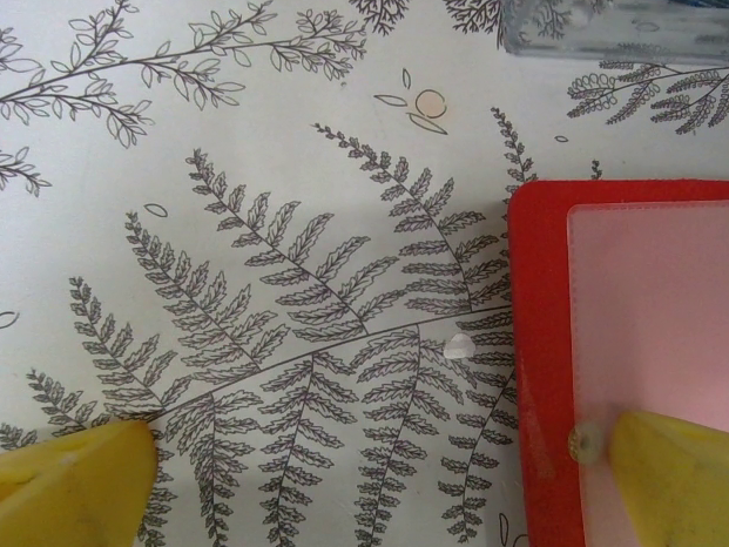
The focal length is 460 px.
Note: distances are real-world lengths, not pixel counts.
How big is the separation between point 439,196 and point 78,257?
8.2 centimetres

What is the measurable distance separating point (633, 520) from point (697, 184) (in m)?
0.072

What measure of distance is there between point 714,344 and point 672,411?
1.9cm

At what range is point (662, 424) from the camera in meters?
0.081

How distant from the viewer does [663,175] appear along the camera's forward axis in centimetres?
11.3

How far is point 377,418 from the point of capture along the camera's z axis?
10.2 cm

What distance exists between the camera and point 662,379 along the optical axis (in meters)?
0.100

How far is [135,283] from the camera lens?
0.100 meters

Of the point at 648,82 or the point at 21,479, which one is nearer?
the point at 21,479

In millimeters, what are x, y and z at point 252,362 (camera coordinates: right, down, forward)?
(-24, 19, 101)

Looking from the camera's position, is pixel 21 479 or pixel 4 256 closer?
pixel 21 479

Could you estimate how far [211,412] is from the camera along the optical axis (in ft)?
0.325

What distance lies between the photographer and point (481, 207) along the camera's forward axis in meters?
0.108

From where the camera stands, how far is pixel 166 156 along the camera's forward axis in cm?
10.3

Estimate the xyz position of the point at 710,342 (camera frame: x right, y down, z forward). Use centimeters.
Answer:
(7.9, 1.6, 10.2)

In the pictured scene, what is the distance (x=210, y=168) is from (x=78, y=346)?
4.8cm
